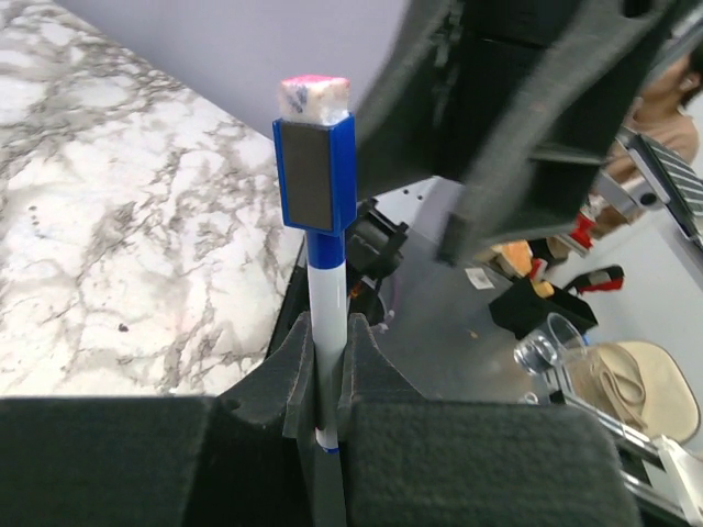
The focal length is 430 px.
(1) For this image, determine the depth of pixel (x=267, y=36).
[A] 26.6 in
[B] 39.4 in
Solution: A
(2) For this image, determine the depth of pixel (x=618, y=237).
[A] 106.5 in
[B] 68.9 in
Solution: A
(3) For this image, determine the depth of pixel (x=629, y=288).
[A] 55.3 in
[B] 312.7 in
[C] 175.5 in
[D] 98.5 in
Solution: D
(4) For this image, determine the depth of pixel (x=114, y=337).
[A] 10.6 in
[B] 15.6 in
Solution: B
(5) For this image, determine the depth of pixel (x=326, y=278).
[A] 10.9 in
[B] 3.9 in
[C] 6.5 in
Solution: B
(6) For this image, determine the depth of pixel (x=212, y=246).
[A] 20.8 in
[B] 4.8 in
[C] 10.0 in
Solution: A
